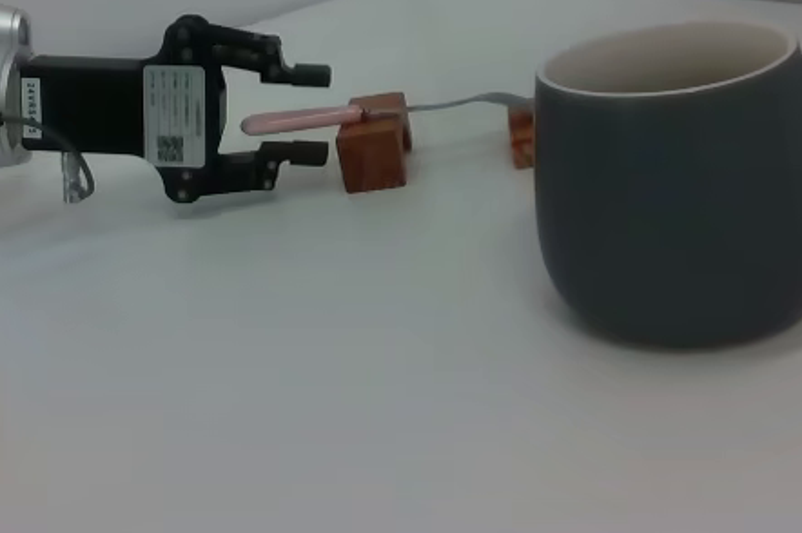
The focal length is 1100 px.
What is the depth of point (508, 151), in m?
0.542
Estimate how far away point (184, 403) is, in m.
0.379
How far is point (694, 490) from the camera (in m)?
0.287
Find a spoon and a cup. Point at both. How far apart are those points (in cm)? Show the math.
Spoon: pixel (327, 115), depth: about 53.8 cm
Cup: pixel (679, 187), depth: about 32.7 cm
Difference in the image plane: about 9.9 cm
Depth difference = 53.8 - 32.7 = 21.1 cm
Total distance = sqrt(difference in the image plane^2 + depth difference^2) = sqrt(9.9^2 + 21.1^2) = 23.3 cm
